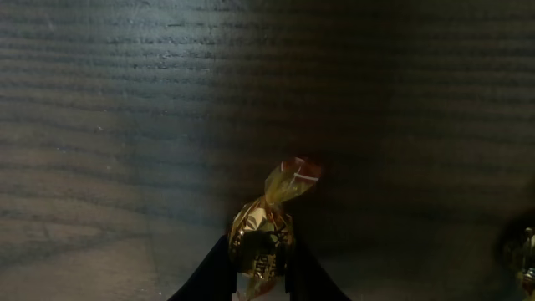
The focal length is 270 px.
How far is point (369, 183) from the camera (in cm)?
8.4
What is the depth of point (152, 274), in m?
0.102
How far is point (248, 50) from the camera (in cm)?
7.1
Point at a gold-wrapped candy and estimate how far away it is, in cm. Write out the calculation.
Location: (261, 237)
Edges: (248, 276), (290, 160)
Apparent size = √((290 − 248)² + (276 − 160)²) = 123 px
Actual size ≈ 3.6 cm
Distance = focal length × actual size ÷ apparent size = 270 × 3.6 ÷ 123 = 7.9 cm
